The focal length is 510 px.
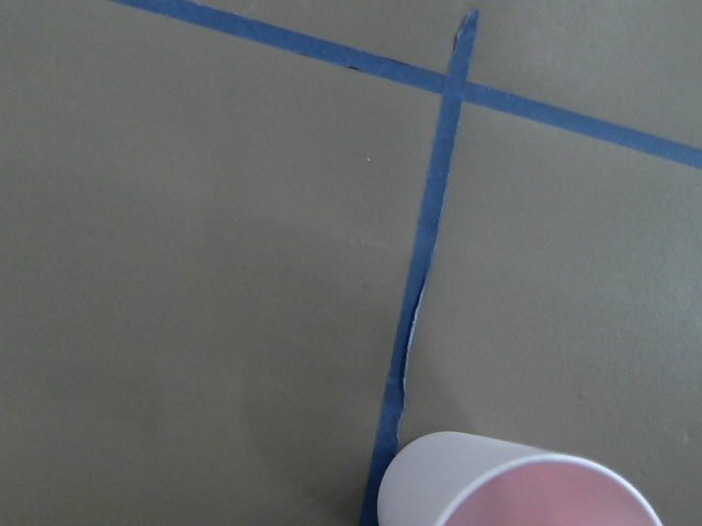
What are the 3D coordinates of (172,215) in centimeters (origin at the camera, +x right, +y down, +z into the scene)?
(-7.4, -2.1, 21.1)

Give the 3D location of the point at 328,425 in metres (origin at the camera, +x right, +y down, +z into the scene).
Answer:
(-0.010, 0.066, 0.211)

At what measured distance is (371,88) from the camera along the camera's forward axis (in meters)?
0.230

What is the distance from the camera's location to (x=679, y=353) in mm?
240

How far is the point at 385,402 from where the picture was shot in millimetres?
216

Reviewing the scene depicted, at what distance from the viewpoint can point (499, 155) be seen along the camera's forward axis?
0.237 m

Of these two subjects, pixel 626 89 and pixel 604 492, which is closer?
pixel 604 492

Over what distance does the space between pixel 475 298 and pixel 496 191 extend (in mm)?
51

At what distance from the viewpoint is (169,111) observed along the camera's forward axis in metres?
0.215

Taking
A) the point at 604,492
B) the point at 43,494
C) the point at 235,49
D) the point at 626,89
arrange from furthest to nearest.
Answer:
the point at 626,89, the point at 235,49, the point at 43,494, the point at 604,492

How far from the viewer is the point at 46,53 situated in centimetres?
21.0

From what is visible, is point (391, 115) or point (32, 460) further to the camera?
point (391, 115)

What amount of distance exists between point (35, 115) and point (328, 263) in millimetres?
133

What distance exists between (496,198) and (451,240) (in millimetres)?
30

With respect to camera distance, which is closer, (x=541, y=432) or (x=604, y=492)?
(x=604, y=492)

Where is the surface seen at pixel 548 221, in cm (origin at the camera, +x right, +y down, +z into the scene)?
(9.2, -2.0, 23.7)

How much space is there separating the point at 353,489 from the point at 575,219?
0.157 m

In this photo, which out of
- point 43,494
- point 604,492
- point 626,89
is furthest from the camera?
point 626,89

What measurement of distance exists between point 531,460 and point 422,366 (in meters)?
0.072

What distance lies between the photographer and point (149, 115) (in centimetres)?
21.3

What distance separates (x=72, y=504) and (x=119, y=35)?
19.0cm

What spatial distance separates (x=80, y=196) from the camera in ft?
0.675

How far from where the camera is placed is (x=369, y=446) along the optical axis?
0.698 feet
